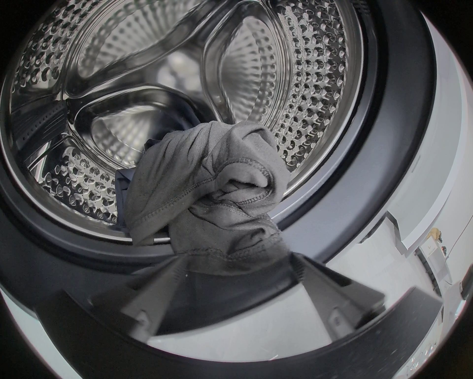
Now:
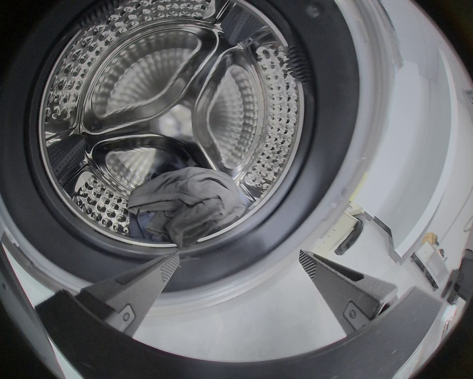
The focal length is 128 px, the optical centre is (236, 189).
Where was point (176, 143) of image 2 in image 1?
[178, 97]
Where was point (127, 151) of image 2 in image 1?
[117, 114]
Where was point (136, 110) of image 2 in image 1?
[127, 60]
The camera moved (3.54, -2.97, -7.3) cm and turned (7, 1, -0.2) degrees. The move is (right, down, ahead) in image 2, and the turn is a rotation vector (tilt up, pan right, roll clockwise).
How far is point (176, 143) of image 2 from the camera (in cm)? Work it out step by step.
Same point in image 1: (178, 97)
Lens distortion: too large to triangulate
Depth by eye ~ 28.9 cm
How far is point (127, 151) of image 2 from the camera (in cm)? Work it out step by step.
Same point in image 1: (117, 114)
Lens distortion: too large to triangulate
Depth by eye ~ 25.3 cm
